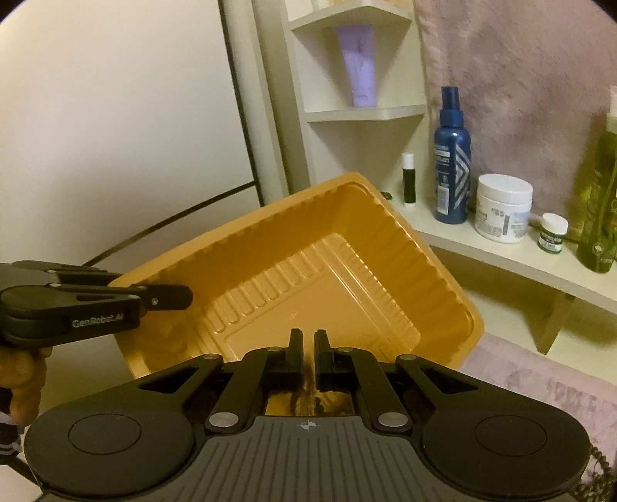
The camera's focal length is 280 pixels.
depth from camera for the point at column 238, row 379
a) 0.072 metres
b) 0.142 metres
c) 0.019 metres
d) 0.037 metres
a) 0.072 metres

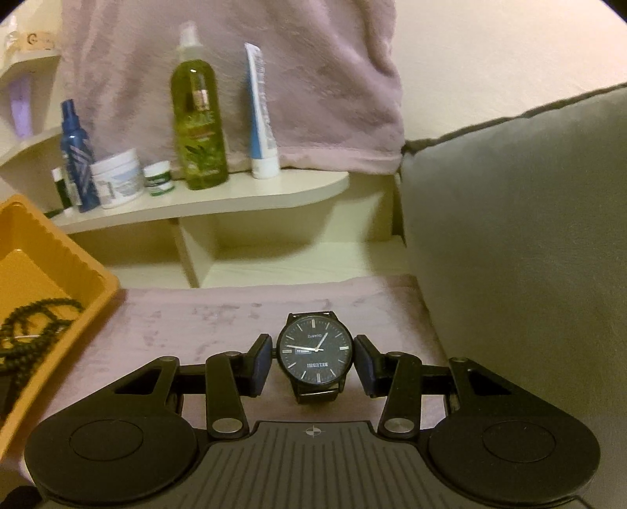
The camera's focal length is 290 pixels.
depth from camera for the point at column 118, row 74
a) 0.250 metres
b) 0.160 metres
a) 0.250 metres

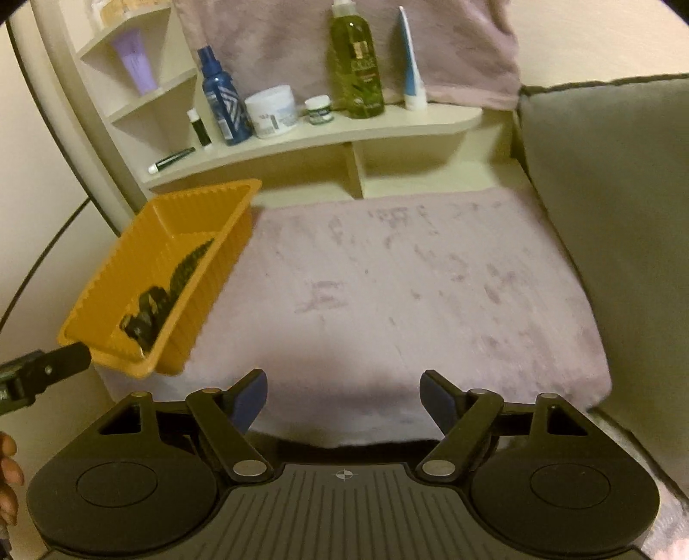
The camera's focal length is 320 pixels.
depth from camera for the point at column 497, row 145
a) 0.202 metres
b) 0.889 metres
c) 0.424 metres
c) 0.424 metres

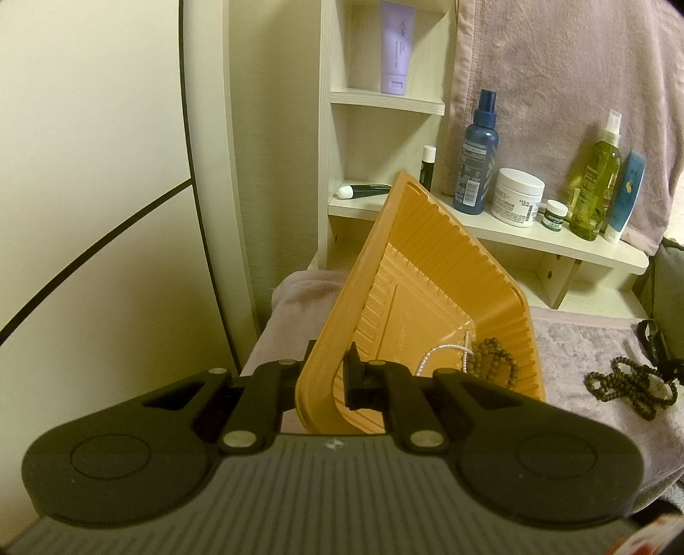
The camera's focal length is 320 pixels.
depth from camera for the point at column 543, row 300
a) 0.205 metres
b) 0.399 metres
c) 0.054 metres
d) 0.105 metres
b) 0.399 metres

